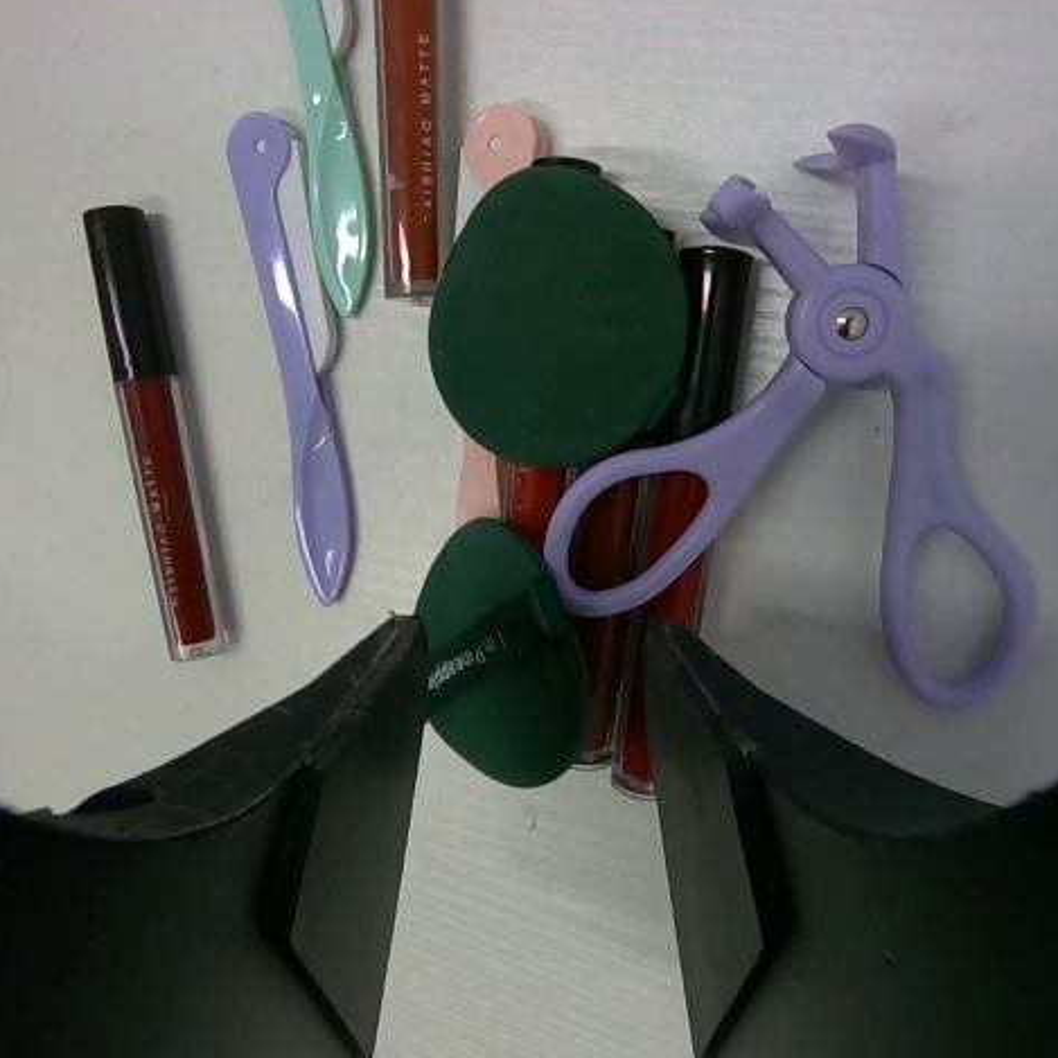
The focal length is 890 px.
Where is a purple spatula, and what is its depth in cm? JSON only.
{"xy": [303, 402], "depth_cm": 19.1}
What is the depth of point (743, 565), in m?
0.167
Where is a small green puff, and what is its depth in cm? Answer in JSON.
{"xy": [497, 702], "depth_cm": 16.4}
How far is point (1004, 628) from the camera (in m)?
0.153
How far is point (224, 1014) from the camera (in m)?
0.065
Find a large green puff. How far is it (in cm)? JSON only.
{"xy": [562, 314], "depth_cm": 15.3}
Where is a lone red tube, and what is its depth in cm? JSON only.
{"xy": [159, 461], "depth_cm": 19.9}
